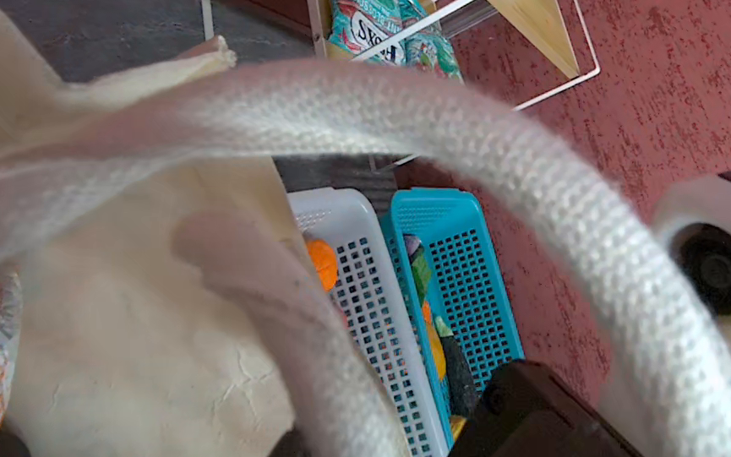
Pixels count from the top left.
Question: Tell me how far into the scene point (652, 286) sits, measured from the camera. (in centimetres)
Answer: around 7.7 centimetres

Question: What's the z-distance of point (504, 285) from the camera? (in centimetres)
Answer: around 87.7 centimetres

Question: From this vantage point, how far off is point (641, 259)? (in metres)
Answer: around 0.077 metres

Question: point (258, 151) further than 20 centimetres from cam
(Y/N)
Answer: N

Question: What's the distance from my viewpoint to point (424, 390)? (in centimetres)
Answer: around 63.5 centimetres

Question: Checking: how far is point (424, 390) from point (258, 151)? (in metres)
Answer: around 0.570 metres

